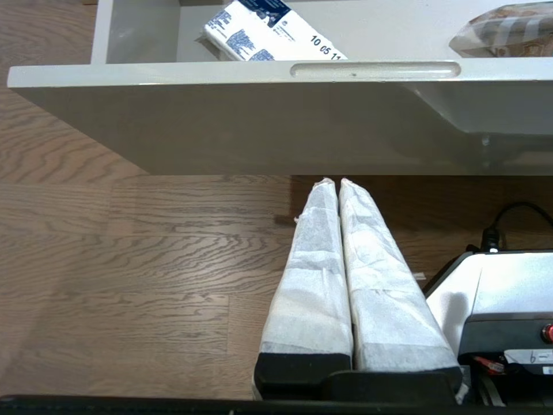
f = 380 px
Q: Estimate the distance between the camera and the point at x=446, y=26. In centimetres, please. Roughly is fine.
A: 49 cm
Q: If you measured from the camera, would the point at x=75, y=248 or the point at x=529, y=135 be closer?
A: The point at x=529, y=135
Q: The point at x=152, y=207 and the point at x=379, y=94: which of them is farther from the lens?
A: The point at x=152, y=207
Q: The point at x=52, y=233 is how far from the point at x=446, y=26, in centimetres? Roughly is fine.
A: 94 cm
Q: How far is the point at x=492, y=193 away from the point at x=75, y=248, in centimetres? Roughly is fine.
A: 98 cm
